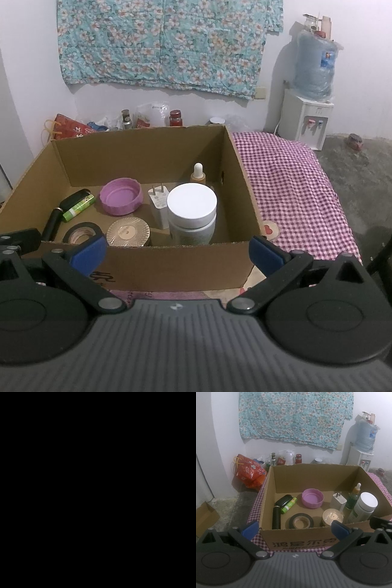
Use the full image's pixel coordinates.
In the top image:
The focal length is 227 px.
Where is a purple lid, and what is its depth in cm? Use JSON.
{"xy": [121, 196], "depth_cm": 39.3}
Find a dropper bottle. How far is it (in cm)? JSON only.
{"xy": [199, 174], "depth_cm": 32.7}
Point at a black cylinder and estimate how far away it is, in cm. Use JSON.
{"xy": [52, 225], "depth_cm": 33.8}
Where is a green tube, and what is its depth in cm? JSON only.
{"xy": [79, 206], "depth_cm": 37.2}
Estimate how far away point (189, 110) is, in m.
1.441
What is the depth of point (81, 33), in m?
1.073
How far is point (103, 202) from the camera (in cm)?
36.9
